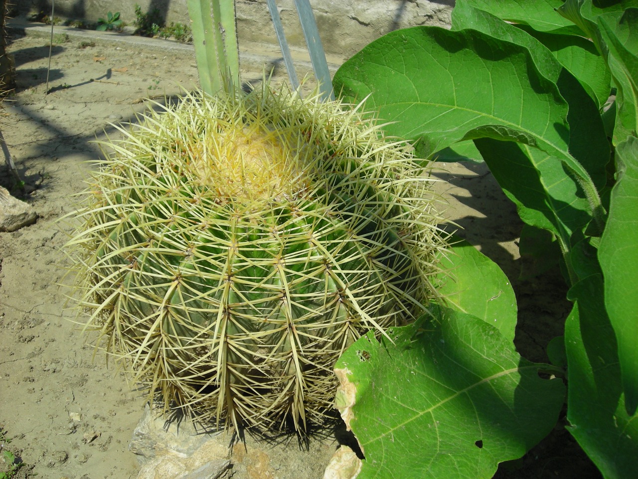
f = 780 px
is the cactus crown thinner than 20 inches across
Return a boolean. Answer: True
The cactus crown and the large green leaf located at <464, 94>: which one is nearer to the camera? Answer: cactus crown
